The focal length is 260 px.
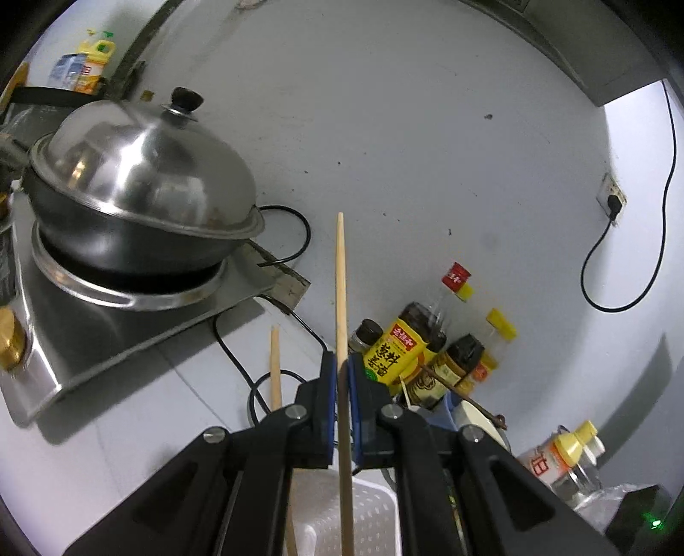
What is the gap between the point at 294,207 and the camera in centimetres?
46.4

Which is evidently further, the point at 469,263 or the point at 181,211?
the point at 469,263

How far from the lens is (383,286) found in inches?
18.35

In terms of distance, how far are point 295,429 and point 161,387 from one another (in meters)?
0.23

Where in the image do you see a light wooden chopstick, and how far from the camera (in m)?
(341, 300), 0.152 m

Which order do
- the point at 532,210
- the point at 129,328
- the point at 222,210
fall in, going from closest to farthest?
the point at 129,328
the point at 222,210
the point at 532,210

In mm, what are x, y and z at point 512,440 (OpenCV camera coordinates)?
(440, 375, 473)

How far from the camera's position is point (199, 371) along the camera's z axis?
271 mm

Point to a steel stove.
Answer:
(107, 325)

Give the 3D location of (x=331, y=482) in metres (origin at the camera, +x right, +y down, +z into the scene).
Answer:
(-0.004, 0.126, 0.140)

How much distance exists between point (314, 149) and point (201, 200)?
12.14 inches

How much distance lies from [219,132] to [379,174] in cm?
36.0

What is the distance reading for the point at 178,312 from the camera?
0.715 ft

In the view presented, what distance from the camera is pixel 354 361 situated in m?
0.11

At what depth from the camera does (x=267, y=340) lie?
40.2 cm

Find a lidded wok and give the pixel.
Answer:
(141, 193)

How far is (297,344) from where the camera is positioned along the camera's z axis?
443 millimetres

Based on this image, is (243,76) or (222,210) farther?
(243,76)

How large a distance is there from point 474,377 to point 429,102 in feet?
1.67

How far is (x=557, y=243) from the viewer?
0.37 meters

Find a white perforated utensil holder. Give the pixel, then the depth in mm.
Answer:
[364,513], 144 mm
